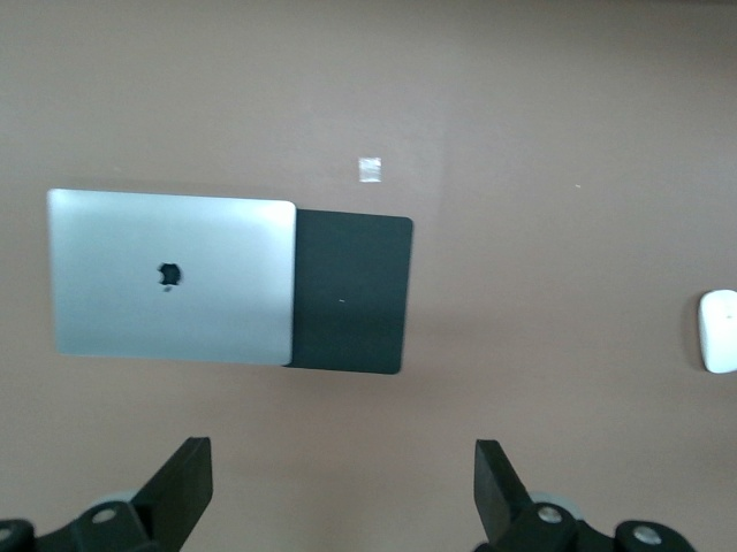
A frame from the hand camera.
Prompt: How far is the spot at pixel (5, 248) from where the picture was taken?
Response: The camera is 56.3 cm from the spot at pixel (5, 248).

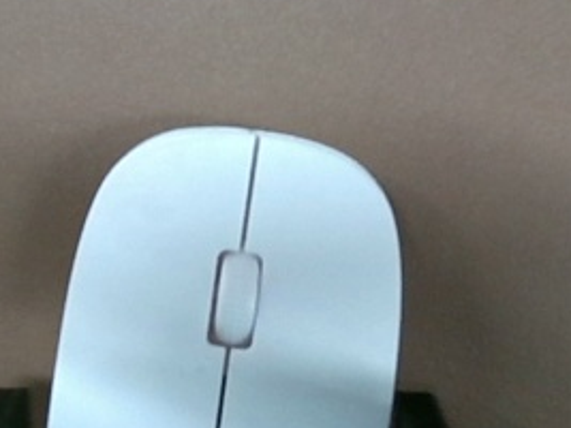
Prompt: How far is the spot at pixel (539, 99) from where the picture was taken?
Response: The camera is 15.3 cm from the spot at pixel (539, 99).

